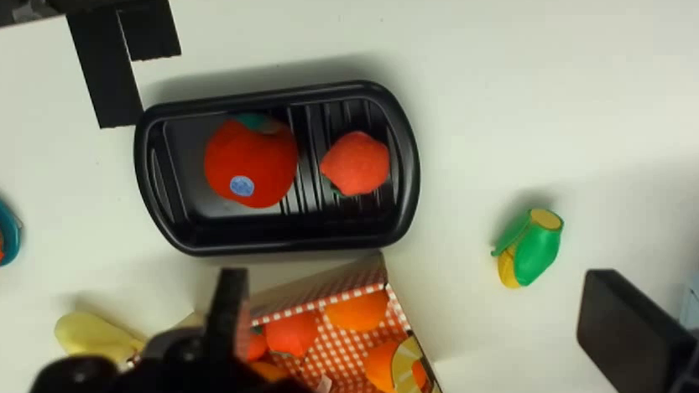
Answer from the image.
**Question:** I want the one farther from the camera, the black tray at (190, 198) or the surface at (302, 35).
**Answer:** the black tray at (190, 198)

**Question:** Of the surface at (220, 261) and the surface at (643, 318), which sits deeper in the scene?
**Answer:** the surface at (220, 261)

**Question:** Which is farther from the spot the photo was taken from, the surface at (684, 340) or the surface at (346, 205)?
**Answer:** the surface at (346, 205)

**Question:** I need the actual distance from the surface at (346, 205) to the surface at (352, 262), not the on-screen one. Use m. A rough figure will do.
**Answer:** 0.06 metres

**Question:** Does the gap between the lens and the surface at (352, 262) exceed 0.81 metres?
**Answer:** no

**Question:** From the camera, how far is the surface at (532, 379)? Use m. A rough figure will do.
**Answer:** 0.63 metres

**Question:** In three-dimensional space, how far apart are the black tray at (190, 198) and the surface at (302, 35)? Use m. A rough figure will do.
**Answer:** 0.20 metres

